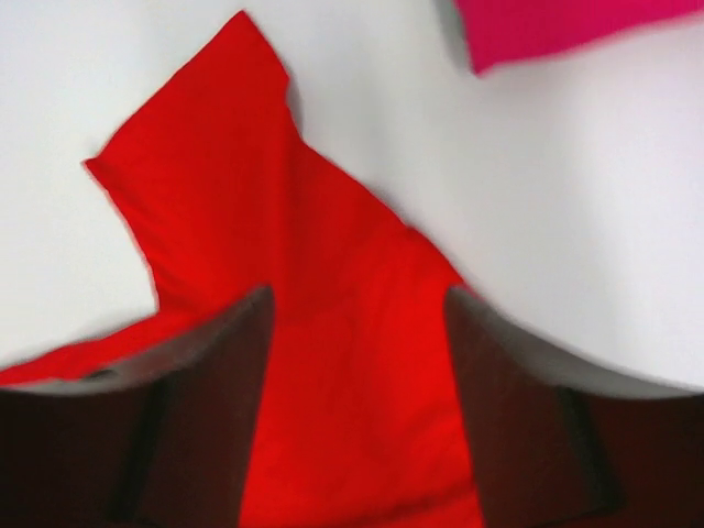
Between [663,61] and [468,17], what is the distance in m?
0.123

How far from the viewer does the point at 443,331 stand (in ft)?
0.920

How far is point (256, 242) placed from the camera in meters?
0.292

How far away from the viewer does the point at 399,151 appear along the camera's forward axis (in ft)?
0.919

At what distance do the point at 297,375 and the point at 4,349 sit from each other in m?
0.253

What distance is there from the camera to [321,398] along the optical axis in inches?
12.04

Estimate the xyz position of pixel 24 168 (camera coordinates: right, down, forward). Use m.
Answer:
(-0.256, -0.076, 0.327)

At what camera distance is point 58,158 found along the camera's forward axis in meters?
0.322

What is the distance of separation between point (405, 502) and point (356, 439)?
5.7 cm

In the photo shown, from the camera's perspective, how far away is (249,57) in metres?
0.272

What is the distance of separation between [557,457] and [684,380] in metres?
0.275

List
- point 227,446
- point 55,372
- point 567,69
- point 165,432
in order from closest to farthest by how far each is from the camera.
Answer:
1. point 165,432
2. point 227,446
3. point 567,69
4. point 55,372

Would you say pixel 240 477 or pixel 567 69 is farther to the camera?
pixel 567 69

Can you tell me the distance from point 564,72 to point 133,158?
28.5cm

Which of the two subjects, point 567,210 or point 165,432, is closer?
point 165,432

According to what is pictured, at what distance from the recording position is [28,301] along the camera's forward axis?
342 mm

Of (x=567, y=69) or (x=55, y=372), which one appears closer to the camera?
(x=567, y=69)

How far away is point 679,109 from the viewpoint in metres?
0.251

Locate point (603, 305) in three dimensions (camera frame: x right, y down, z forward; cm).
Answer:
(15.7, 2.4, 27.3)

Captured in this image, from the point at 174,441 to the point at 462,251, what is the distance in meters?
0.238

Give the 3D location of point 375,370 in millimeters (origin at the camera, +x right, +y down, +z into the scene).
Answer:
(13, 71, 296)

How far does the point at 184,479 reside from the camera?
0.074 meters

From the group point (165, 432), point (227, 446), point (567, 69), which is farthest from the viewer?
point (567, 69)
